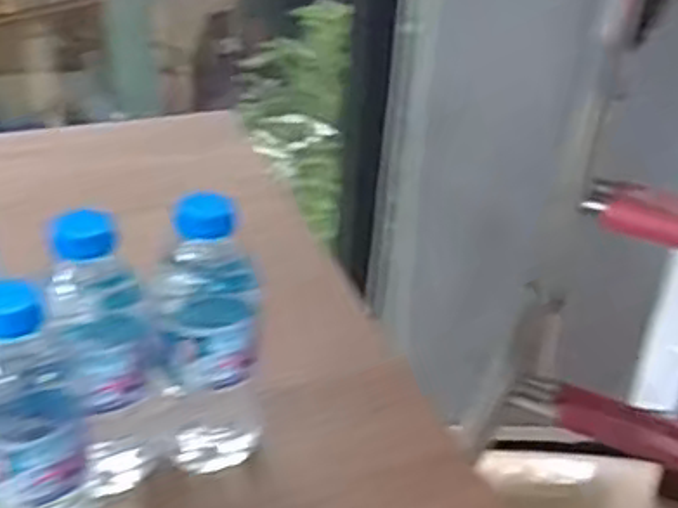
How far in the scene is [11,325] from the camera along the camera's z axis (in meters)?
0.44

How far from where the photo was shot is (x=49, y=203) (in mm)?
797

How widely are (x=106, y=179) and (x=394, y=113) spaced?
53.9 centimetres

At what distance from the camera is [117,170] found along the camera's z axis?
0.81 m

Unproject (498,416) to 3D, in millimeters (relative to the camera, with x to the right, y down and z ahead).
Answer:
(218, 224, 1337)

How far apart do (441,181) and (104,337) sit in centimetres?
79.9

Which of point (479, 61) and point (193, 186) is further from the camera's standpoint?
point (479, 61)

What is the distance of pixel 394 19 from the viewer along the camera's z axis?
3.947ft

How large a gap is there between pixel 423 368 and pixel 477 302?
0.408ft

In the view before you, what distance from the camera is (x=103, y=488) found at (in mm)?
558

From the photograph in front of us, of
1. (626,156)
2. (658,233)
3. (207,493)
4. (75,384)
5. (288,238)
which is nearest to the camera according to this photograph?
(75,384)

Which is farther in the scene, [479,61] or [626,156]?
[626,156]

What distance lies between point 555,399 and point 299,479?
799 mm

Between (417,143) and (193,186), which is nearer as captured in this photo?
(193,186)

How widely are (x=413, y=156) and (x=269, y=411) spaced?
0.73 metres

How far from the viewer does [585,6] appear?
44.02 inches

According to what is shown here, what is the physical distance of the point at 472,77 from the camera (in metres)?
1.20

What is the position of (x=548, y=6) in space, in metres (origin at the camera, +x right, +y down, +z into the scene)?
(0.241, -0.285, 1.131)

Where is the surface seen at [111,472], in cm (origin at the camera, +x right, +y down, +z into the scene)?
(-13.3, 12.8, 56.9)

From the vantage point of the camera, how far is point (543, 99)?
118.9cm

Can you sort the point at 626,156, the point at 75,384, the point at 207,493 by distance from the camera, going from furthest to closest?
1. the point at 626,156
2. the point at 207,493
3. the point at 75,384

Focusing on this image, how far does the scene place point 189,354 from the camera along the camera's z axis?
52.8cm

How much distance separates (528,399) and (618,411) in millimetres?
118
